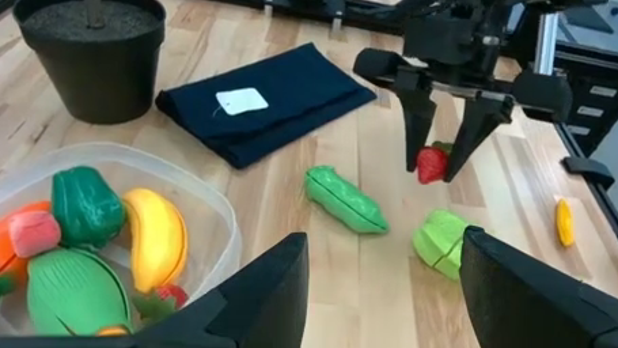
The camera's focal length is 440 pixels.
Q: For my depth test, please say which of point (35, 244) and point (591, 22) is the farther object.
A: The farther one is point (591, 22).
Q: closer to camera: point (371, 99) or point (519, 316)?
A: Closer: point (519, 316)
Q: Check whether the distance from the camera to point (609, 110) exceeds 50cm.
A: yes
